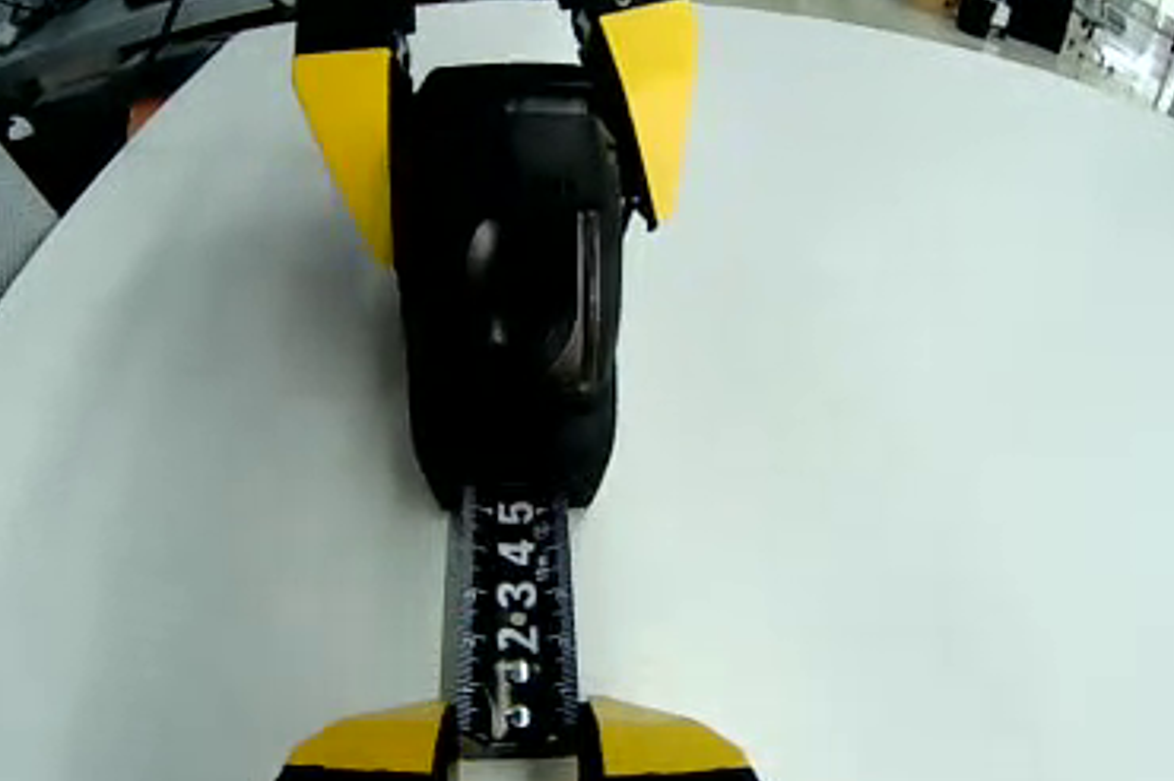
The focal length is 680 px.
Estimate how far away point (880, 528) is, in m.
0.150
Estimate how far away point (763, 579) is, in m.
0.143
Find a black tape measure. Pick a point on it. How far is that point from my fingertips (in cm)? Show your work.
Where the fingertips would meet: pixel (523, 696), depth ≈ 12.5 cm
Black tape measure: pixel (515, 592), depth ≈ 13.1 cm
Forward = object depth - fingertip depth = 13.1 - 12.5 = 0.6 cm
Right of the fingertips ≈ -0.2 cm
Down from the fingertips ≈ -2.1 cm
Distance = √(forward² + right² + down²) = √(0.6² + (-0.2)² + (-2.1)²) = 2.2 cm
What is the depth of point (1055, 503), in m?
0.149
